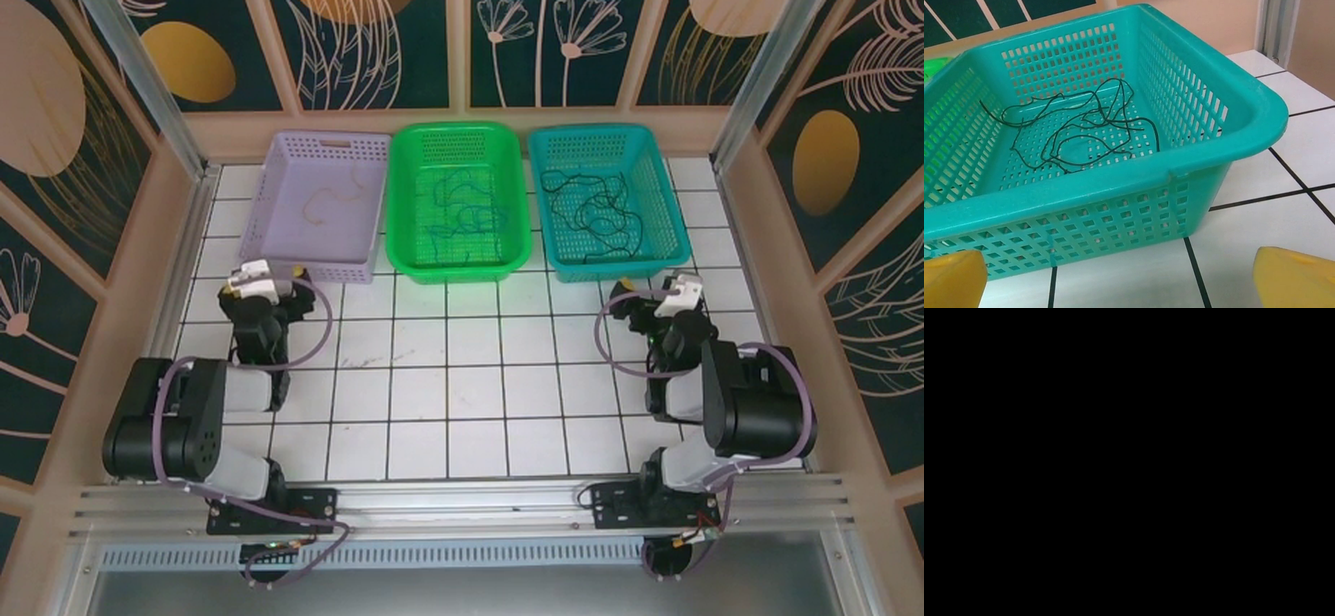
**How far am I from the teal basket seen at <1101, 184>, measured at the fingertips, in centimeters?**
3.0

